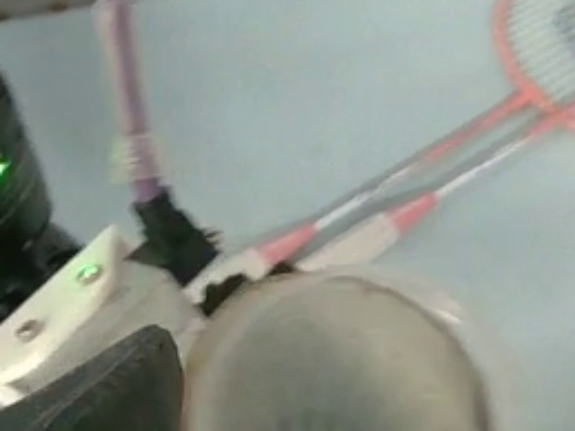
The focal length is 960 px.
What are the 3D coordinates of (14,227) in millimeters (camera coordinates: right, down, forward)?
(-83, 4, 307)

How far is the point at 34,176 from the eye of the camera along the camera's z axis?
312 millimetres

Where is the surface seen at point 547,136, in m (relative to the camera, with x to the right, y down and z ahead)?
(0.204, -0.062, 0.730)

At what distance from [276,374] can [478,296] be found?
46.9 cm

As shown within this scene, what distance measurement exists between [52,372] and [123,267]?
0.031 m

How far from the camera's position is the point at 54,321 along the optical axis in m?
0.241

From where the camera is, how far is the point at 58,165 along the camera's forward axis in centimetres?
68.1

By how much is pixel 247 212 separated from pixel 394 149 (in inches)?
4.82

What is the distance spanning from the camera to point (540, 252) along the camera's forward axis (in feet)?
2.221

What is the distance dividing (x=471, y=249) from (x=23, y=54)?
1.169 feet

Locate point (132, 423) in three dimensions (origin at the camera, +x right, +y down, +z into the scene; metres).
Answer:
(-0.020, 0.027, 0.129)

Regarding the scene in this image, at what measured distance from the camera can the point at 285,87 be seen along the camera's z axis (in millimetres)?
734

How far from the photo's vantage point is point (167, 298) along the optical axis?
0.238 m

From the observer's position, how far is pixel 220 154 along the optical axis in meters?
0.698

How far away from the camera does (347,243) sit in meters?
0.647

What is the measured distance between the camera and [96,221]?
662 mm

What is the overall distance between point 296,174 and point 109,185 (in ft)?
0.423
